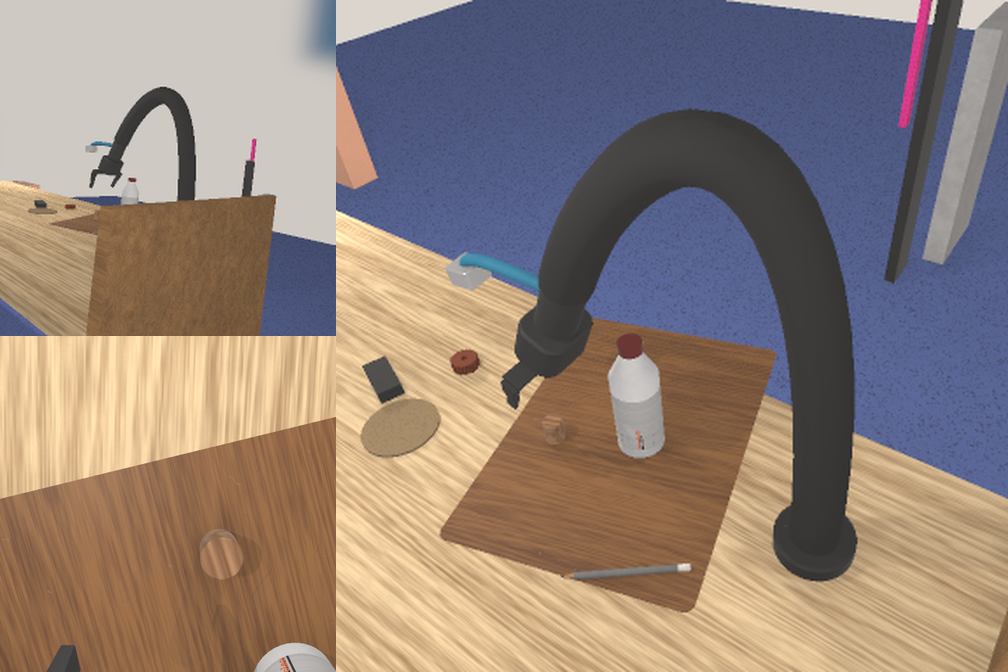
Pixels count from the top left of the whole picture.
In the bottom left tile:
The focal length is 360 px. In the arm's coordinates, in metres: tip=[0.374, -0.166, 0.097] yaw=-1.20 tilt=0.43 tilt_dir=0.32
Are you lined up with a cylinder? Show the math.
Cylinder: pixel (220, 554)
Spot straight below the gripper: (207, 566)
Offset right in the picture: about 0.007 m
Offset up in the picture: about 0.017 m
Picture right, in the arm's axes = (cos(yaw), sin(yaw)) = (cos(-1.20), sin(-1.20)) = (0.362, -0.932)
Picture up, in the arm's axes = (-sin(yaw), cos(yaw)) = (0.932, 0.362)
Move = offset right * picture right + offset up * picture up = 0.007 * (0.362, -0.932) + 0.017 * (0.932, 0.362) = (0.018, 0.000) m
New position = tip + move = (0.374, -0.166) + (0.018, 0.000) = (0.392, -0.166) m
Distance to move = sqrt(0.018^2 + 0.000^2) = 0.018 m
Lined up (within 0.02 m)? 0.018 < 0.02, so yes
